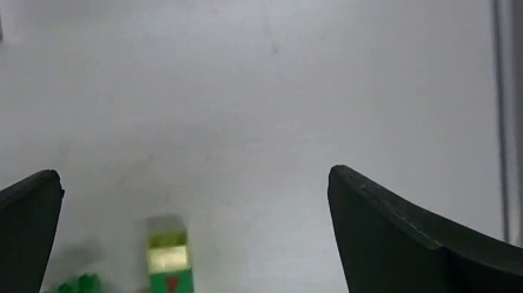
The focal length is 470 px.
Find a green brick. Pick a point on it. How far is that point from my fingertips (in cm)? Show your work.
Where the fingertips would meet: pixel (193, 178), depth ≈ 14.9 cm
Green brick: pixel (166, 285), depth ≈ 34.4 cm
Forward = object depth − fingertip depth = 34.4 − 14.9 = 19.5 cm
Right of the fingertips ≈ -2.7 cm
Down from the fingertips ≈ 10.4 cm
Straight-line distance = √(forward² + right² + down²) = √(19.5² + (-2.7)² + 10.4²) = 22.3 cm
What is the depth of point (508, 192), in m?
0.400
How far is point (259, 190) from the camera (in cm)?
37.5
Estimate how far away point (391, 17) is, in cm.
36.9
